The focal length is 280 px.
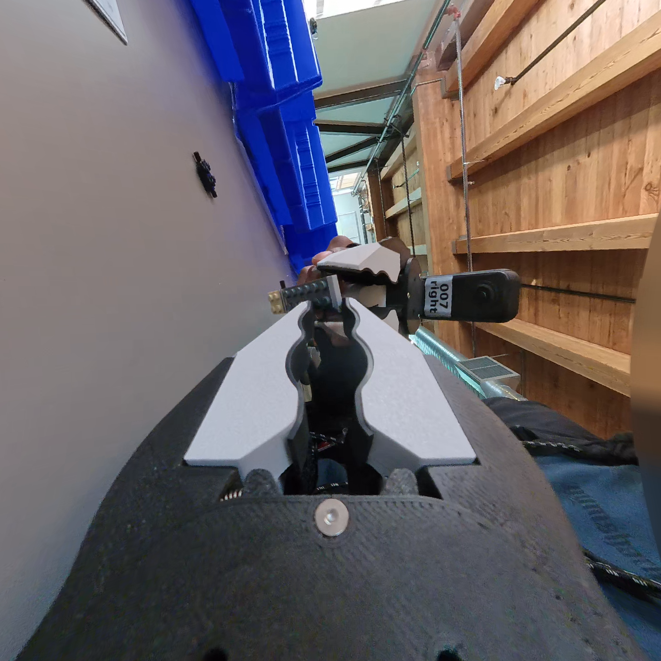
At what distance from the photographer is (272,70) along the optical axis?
0.982 ft

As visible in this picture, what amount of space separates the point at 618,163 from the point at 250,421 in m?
3.629

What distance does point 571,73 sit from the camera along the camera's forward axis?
2.596 m

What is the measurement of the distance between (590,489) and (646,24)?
10.408 ft

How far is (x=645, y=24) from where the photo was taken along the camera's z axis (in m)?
1.780

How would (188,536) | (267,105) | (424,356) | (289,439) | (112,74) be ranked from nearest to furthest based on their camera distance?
(188,536)
(289,439)
(424,356)
(112,74)
(267,105)

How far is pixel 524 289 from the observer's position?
376.9cm

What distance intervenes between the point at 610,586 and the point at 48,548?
281 mm

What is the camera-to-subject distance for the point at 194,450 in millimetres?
66

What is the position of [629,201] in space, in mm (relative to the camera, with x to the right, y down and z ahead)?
(2477, -1069, 2300)

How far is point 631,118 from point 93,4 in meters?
3.594

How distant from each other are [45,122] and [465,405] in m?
0.144

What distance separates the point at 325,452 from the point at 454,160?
18.673 feet

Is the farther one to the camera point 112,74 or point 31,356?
point 112,74

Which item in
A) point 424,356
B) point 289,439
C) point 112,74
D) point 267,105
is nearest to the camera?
point 289,439

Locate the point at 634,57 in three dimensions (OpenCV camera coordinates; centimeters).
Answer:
(204.1, -183.5, 186.3)

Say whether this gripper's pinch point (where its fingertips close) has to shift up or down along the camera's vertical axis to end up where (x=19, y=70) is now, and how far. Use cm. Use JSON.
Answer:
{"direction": "up", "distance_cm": 5.4}

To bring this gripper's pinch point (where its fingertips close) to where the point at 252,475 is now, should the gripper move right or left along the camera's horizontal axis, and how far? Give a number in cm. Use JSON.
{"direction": "left", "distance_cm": 1.7}

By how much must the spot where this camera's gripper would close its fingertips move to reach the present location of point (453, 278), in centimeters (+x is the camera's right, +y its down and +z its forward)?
(11.6, -3.3, 10.9)

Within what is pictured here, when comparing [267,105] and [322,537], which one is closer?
[322,537]

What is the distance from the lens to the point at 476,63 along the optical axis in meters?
3.682

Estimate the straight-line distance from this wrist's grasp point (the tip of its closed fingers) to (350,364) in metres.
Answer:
0.190

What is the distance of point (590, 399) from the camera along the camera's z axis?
3054 mm

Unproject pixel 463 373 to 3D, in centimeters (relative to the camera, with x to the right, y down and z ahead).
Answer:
(183.5, 59.1, 382.5)

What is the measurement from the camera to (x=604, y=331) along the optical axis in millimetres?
2749

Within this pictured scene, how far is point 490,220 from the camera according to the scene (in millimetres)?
4227
